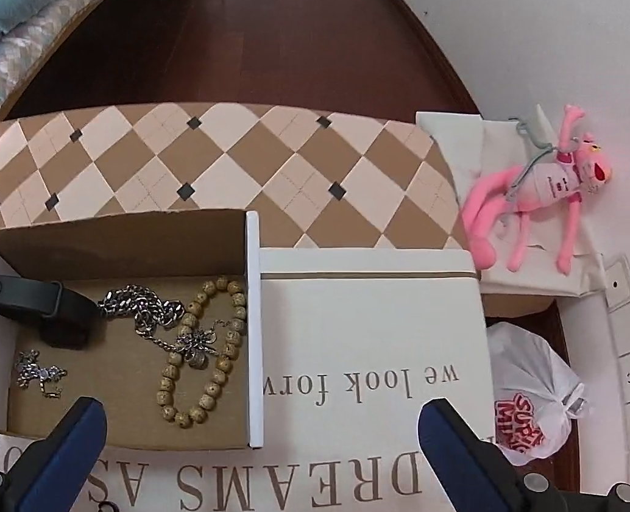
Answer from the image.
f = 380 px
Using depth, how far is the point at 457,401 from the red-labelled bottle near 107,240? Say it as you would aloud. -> Not in view.
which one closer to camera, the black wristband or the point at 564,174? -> The black wristband.
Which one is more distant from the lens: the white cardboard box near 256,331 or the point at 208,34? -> The point at 208,34.
